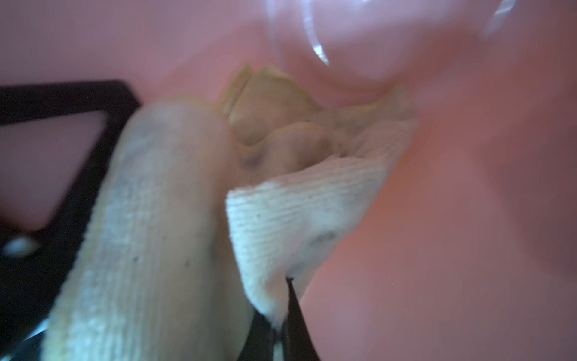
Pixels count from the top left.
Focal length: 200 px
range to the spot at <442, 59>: 130 mm.
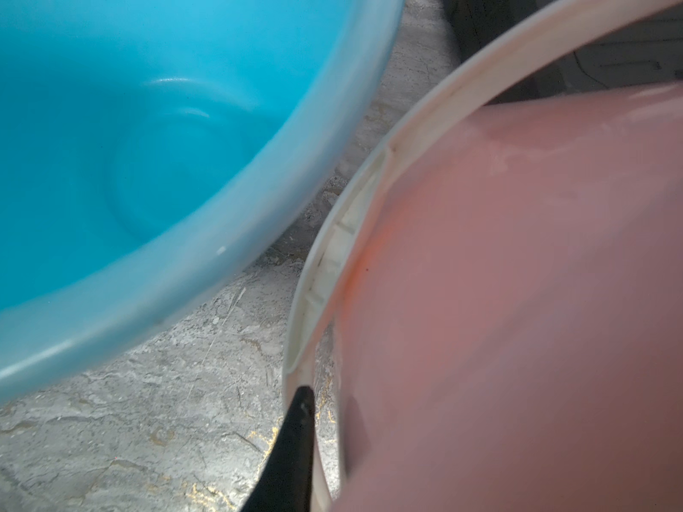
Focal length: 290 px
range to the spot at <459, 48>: 282 mm.
